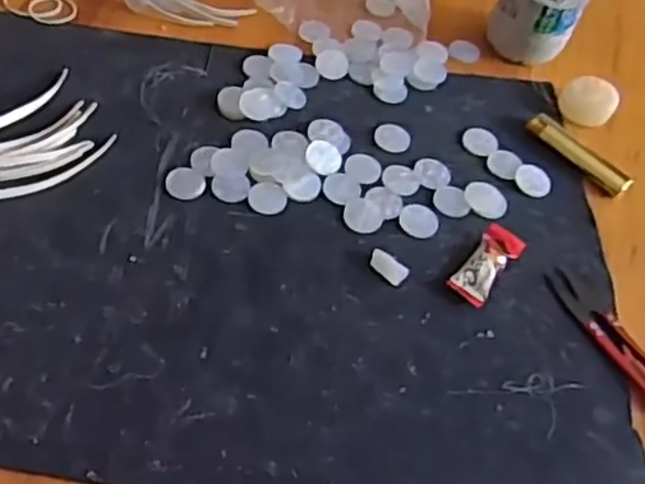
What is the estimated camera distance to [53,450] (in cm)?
38.5

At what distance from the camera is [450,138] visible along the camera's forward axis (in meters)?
0.572

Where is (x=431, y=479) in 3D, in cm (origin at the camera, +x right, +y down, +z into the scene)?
(5.5, 12.2, 41.7)

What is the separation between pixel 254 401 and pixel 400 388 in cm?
8.4

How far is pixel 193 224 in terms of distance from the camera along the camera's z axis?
48.4 cm

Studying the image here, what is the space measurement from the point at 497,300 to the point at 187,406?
0.203m

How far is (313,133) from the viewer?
1.781ft

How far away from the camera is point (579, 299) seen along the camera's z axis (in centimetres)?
50.5

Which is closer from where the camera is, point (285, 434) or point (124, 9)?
point (285, 434)

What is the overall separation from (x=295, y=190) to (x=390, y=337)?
0.377 ft

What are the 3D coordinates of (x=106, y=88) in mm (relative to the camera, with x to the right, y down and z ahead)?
(-155, -110, 537)

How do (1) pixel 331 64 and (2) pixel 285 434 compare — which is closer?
(2) pixel 285 434

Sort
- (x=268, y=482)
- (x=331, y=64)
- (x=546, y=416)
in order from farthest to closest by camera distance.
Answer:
1. (x=331, y=64)
2. (x=546, y=416)
3. (x=268, y=482)

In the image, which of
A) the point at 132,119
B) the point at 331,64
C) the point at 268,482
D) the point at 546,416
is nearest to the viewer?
the point at 268,482

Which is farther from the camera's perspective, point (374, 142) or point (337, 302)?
point (374, 142)

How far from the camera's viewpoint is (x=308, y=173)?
0.516 metres

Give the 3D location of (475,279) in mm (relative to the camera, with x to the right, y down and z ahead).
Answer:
(94, 22, 495)

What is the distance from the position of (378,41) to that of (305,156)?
150 millimetres

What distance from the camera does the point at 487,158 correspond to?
0.566 metres

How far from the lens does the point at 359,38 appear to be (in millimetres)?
617

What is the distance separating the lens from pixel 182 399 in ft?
1.359

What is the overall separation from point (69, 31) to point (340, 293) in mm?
298

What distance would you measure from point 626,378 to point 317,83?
0.939ft
